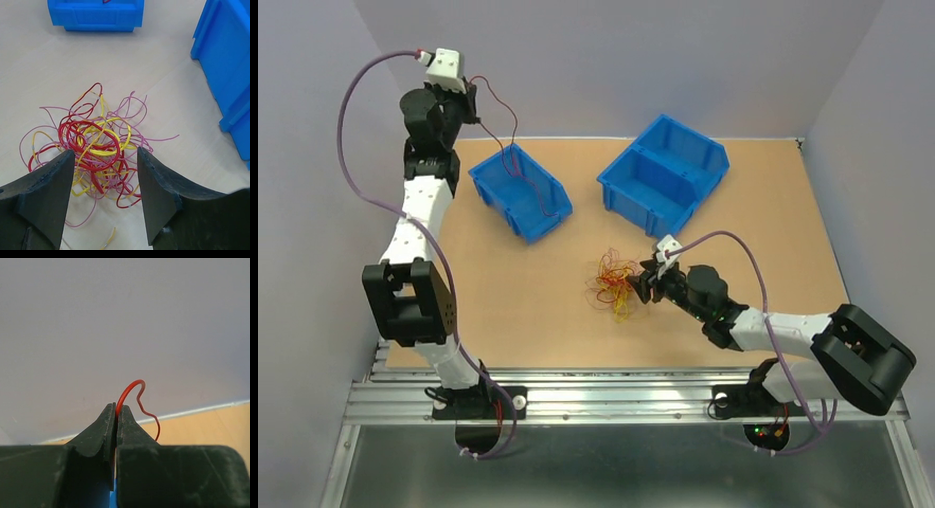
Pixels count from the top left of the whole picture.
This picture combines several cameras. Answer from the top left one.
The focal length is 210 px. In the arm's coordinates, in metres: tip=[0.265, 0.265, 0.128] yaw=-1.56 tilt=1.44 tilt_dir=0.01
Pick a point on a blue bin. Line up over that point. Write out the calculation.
Blue bin: pixel (236, 78)
Going straight down, the gripper lands at: (109, 191)
Gap right in the picture ≈ 0.151 m
Gap up in the picture ≈ 0.111 m
Picture right, in the arm's axes = (cos(yaw), sin(yaw)) = (cos(-1.56), sin(-1.56)) = (0.011, -1.000)
Picture up, in the arm's axes = (-sin(yaw), cos(yaw)) = (1.000, 0.011)
Move = gap right × picture right + gap up × picture up = 0.151 × (0.011, -1.000) + 0.111 × (1.000, 0.011) = (0.113, -0.150) m
Goal = tip + move = (0.265, 0.265) + (0.113, -0.150) = (0.378, 0.115) m
Distance to move = √(0.113² + (-0.150)²) = 0.188 m
Lined up before moving (within 0.02 m)? 0.188 ≥ 0.02, so no
